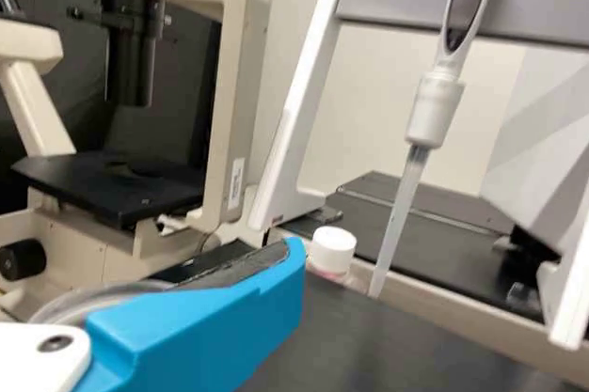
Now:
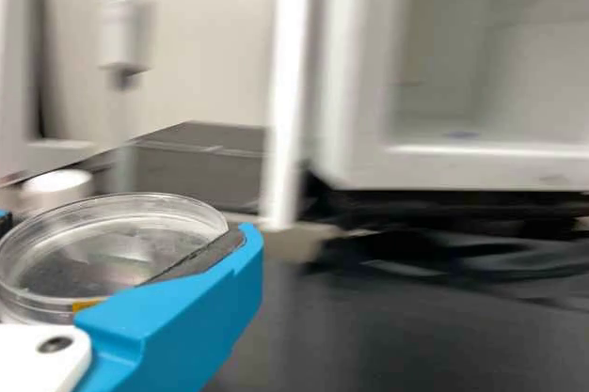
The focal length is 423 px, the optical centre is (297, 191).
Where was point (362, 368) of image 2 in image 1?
out of view
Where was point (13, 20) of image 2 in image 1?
[310, 83]
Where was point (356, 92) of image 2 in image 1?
out of view
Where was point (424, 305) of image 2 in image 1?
out of view
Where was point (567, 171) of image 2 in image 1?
out of view
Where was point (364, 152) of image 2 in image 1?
out of view
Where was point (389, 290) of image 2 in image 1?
out of view
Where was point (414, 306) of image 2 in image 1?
out of view
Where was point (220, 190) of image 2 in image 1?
[458, 264]
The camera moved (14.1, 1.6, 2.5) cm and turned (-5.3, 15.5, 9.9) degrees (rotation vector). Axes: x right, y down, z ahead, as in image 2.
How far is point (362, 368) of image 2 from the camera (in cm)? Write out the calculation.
Match in image 1: out of view, so can't triangulate
Depth by eye: about 22.7 cm
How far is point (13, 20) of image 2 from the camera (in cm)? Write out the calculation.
Match in image 1: (310, 83)
Lens distortion: small
With the camera's turn undone = (310, 83) rotated by (5.3, -15.5, -9.9) degrees = (169, 45)
Parallax in x = 169 - 13 = 156 px
Pixels from centre = 169 - 297 = -128 px
Depth = (focal length * move right - pixels from centre * move ahead) / parallax = (423 * 14.1 - (-128) * 2.5) / 156 = (5964.3 - (-320)) / 156 = 6284.3 / 156 = 40.3 cm
